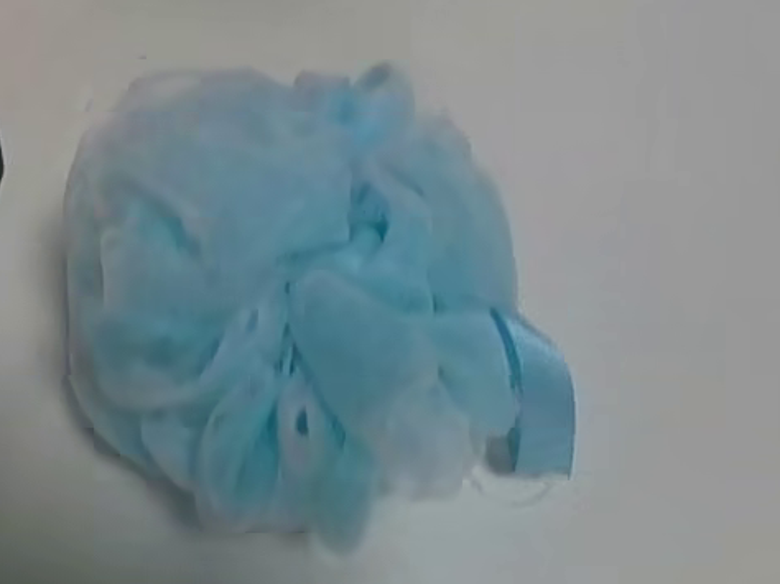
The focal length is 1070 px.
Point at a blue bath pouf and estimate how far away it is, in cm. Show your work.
Location: (295, 292)
Opposite edges: (310, 73), (326, 545)
Apparent size = √((326 - 310)² + (545 - 73)²) = 472 px
True size ≈ 12.5 cm
Depth = focal length · true size / apparent size = 1070 · 12.5 / 472 = 28.3 cm
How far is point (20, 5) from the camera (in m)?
0.45
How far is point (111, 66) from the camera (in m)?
0.43
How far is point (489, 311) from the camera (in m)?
0.28
